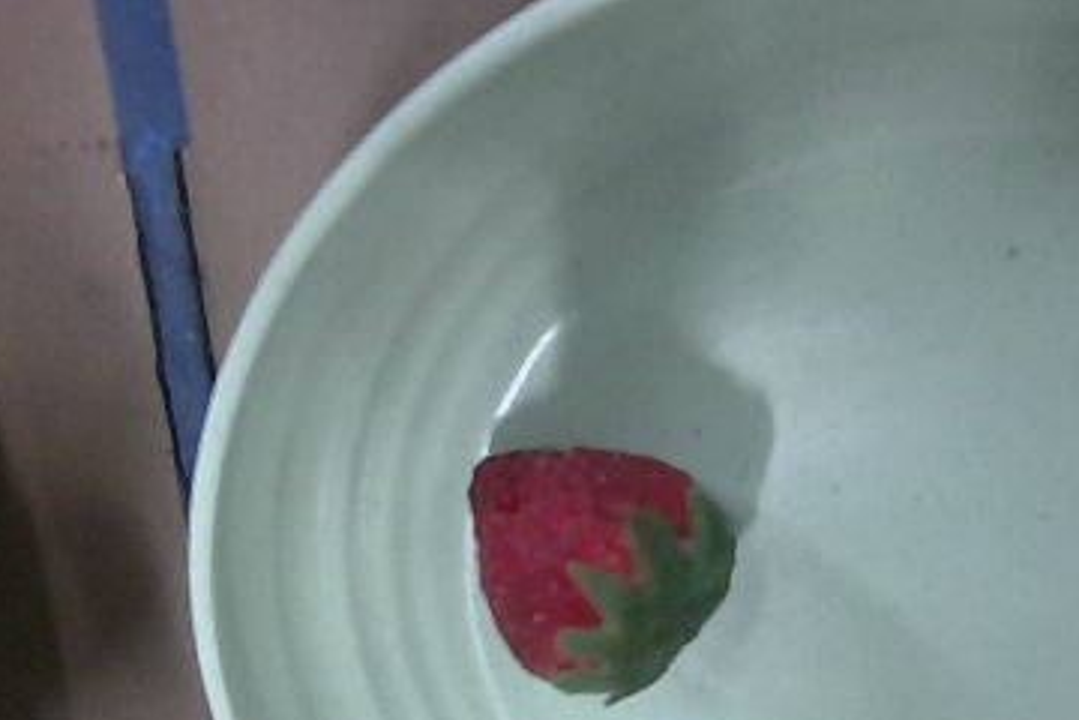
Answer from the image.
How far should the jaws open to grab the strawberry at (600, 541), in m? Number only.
0.030
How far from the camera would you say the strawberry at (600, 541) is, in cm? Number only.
16.2
